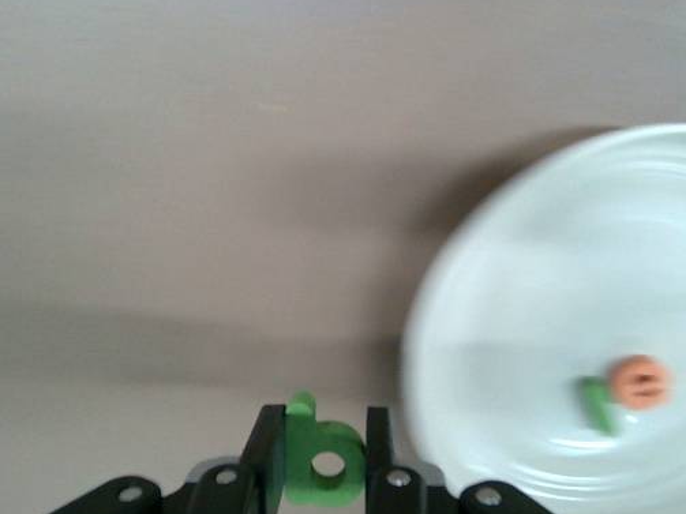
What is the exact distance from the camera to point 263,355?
0.240m

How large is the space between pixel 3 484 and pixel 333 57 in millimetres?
253

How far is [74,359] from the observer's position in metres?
0.241

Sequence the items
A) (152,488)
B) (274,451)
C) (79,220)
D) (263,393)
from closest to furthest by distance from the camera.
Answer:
1. (152,488)
2. (274,451)
3. (79,220)
4. (263,393)

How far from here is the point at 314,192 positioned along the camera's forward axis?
21.8 centimetres

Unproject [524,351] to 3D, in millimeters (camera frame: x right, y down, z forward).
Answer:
(81, 42, 234)

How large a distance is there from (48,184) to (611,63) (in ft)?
0.757

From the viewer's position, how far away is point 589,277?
224 mm

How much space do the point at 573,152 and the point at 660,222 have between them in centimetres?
6.0

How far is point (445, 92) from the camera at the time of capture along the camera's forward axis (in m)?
0.205

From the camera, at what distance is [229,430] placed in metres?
0.253

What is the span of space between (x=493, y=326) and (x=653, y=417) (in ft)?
0.327

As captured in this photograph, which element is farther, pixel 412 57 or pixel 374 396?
pixel 374 396

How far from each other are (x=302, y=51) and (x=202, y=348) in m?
0.134

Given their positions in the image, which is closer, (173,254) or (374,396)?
(173,254)

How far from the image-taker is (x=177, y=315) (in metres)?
0.235

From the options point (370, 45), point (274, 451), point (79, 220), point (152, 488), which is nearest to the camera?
point (152, 488)

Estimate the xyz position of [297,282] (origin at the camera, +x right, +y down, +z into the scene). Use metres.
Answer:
(-0.019, 0.011, 0.230)

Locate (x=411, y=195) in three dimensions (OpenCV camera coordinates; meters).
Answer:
(0.028, -0.026, 0.218)

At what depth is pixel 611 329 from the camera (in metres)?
0.233

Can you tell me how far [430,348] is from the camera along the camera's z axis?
0.720ft

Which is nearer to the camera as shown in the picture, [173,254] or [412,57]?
[412,57]

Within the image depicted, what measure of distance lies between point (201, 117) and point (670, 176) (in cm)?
18.9
